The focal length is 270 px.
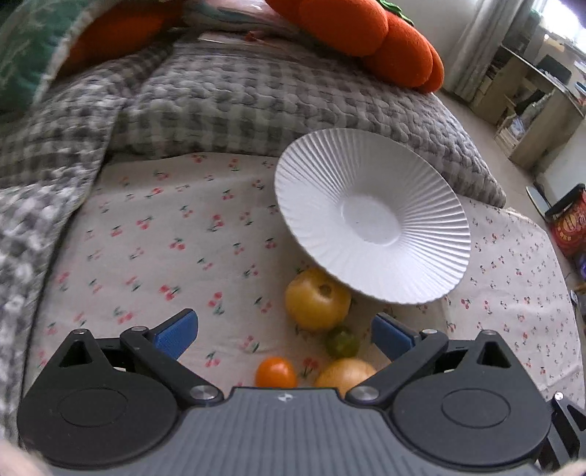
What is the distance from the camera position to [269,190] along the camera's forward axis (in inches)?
10.87

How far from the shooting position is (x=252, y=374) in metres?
0.19

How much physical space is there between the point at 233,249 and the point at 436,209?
223mm

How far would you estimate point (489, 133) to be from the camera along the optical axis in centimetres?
149.0

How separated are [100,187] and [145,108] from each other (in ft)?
0.33

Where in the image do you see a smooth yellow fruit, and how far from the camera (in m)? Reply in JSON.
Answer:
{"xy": [316, 298], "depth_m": 0.193}

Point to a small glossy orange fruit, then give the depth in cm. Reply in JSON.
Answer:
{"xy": [275, 373], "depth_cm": 17.0}

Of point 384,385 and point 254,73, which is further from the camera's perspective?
point 254,73

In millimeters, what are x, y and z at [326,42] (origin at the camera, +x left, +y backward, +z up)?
(-60, -303, 296)

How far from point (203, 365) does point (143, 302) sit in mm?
72

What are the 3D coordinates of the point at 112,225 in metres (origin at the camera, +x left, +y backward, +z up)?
(0.169, -0.230, 0.025)

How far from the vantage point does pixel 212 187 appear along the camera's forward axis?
26.5cm

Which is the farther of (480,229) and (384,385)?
(480,229)

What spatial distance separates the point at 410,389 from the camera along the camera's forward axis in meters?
0.06

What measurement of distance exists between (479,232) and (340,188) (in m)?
0.23

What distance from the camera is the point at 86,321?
0.595ft

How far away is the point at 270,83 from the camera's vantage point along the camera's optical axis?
0.926 feet

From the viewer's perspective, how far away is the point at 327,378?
0.545 ft

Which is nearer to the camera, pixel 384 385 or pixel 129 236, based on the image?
pixel 384 385

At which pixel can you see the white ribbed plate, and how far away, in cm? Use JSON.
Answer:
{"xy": [370, 216], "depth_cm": 27.7}
